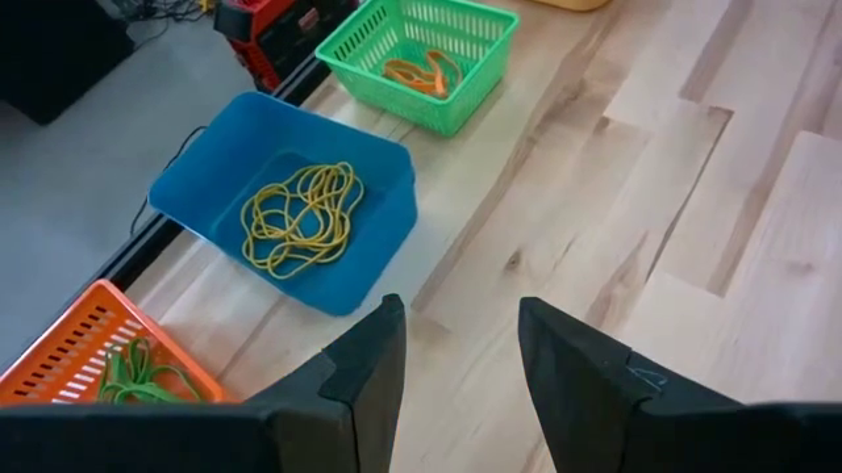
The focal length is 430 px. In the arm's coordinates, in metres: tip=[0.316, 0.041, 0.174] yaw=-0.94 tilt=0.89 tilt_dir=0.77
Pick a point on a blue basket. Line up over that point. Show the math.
Blue basket: at (265, 138)
Where the gripper would land: (491, 418)
Offset right in the picture ≈ -0.187 m
Offset up in the picture ≈ 0.239 m
Picture right, in the arm's axes = (cos(yaw), sin(yaw)) = (cos(-0.94), sin(-0.94)) = (0.590, -0.808)
Picture up, in the arm's axes = (-sin(yaw), cos(yaw)) = (0.808, 0.590)
Move = offset right × picture right + offset up × picture up = -0.187 × (0.590, -0.808) + 0.239 × (0.808, 0.590) = (0.083, 0.292) m
New position = tip + move = (0.316, 0.041) + (0.083, 0.292) = (0.399, 0.333) m
Length of the move = √(0.083² + 0.292²) = 0.304 m
Lined up before the move (within 0.02 m)? 0.304 ≥ 0.02, so no
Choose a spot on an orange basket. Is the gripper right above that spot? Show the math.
Orange basket: at (54, 375)
Where the gripper would land: (491, 418)
Offset right in the picture ≈ -0.310 m
Offset up in the picture ≈ 0.030 m
Picture right, in the arm's axes = (cos(yaw), sin(yaw)) = (cos(-0.94), sin(-0.94)) = (0.590, -0.808)
Picture up, in the arm's axes = (-sin(yaw), cos(yaw)) = (0.808, 0.590)
Move = offset right × picture right + offset up × picture up = -0.310 × (0.590, -0.808) + 0.030 × (0.808, 0.590) = (-0.159, 0.268) m
New position = tip + move = (0.316, 0.041) + (-0.159, 0.268) = (0.157, 0.309) m
Length of the move = √((-0.159)² + 0.268²) = 0.312 m
Lined up (within 0.02 m)? 0.312 ≥ 0.02, so no
